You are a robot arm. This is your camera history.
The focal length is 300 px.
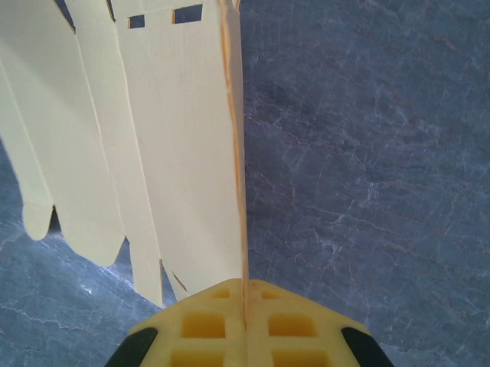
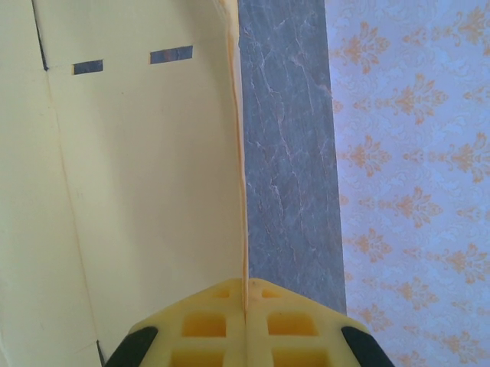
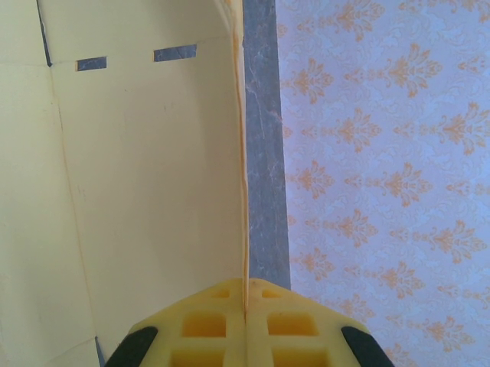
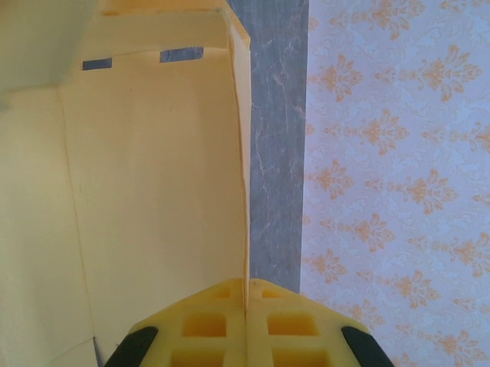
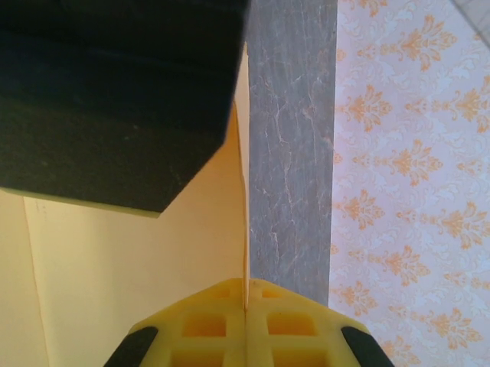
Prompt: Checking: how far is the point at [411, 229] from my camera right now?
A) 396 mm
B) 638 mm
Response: A

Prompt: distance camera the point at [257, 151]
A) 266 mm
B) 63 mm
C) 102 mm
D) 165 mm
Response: A

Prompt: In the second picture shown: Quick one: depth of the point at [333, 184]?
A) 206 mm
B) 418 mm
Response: B

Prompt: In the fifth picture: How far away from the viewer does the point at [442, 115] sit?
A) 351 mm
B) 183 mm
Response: A

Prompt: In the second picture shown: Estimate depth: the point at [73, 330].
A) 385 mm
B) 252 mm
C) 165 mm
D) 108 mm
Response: C

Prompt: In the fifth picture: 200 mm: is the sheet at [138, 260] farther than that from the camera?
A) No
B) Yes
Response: A

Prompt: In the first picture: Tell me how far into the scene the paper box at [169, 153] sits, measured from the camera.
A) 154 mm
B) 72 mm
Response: A

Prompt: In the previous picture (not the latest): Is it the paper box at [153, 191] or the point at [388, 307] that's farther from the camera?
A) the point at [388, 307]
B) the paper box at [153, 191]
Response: A

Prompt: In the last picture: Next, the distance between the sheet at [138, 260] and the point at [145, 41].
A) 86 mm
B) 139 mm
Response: B

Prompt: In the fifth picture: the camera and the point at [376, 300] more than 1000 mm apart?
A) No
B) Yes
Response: A

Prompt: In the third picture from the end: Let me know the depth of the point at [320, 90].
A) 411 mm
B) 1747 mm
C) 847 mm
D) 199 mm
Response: A

